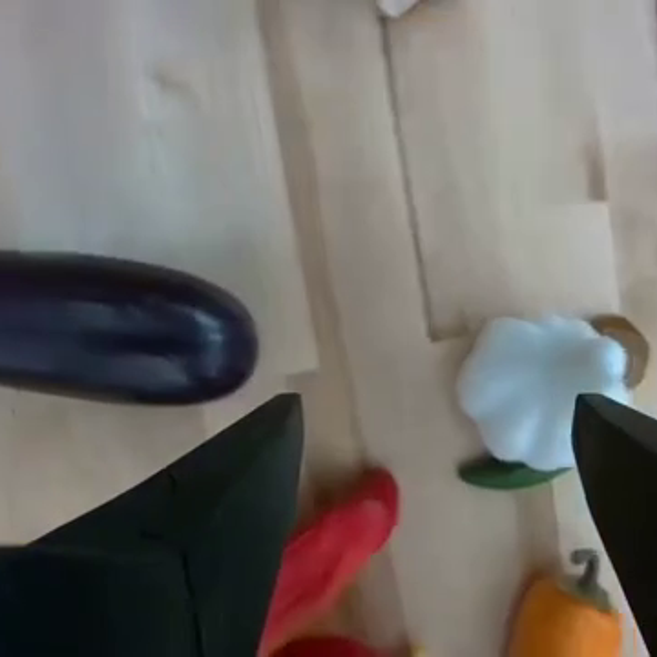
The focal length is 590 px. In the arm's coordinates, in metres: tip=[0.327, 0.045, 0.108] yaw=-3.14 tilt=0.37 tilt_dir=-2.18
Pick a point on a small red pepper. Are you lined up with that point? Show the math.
Small red pepper: at (329, 553)
Spot straight below the gripper: (356, 358)
Offset right in the picture ~ -0.013 m
Offset up in the picture ~ -0.063 m
Picture right, in the arm's axes = (cos(yaw), sin(yaw)) = (cos(-3.14), sin(-3.14)) = (-1.000, -0.002)
Picture up, in the arm's axes = (-sin(yaw), cos(yaw)) = (0.002, -1.000)
Move = offset right * picture right + offset up * picture up = -0.013 * (-1.000, -0.002) + (-0.063) * (0.002, -1.000) = (0.013, 0.063) m
Target = tip + move = (0.327, 0.045) + (0.013, 0.063) = (0.340, 0.108) m
Length of the move = sqrt(0.013**2 + 0.063**2) = 0.064 m
Lined up (within 0.02 m)? 0.064 >= 0.02, so no
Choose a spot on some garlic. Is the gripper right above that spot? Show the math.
Garlic: at (539, 362)
Spot straight below the gripper: (356, 358)
Offset right in the picture ~ 0.058 m
Offset up in the picture ~ 0.001 m
Picture right, in the arm's axes = (cos(yaw), sin(yaw)) = (cos(-3.14), sin(-3.14)) = (-1.000, -0.002)
Picture up, in the arm's axes = (-sin(yaw), cos(yaw)) = (0.002, -1.000)
Move = offset right * picture right + offset up * picture up = 0.058 * (-1.000, -0.002) + 0.001 * (0.002, -1.000) = (-0.058, -0.001) m
Target = tip + move = (0.327, 0.045) + (-0.058, -0.001) = (0.269, 0.044) m
Length of the move = sqrt((-0.058)**2 + (-0.001)**2) = 0.058 m
Lined up (within 0.02 m)? 0.058 >= 0.02, so no
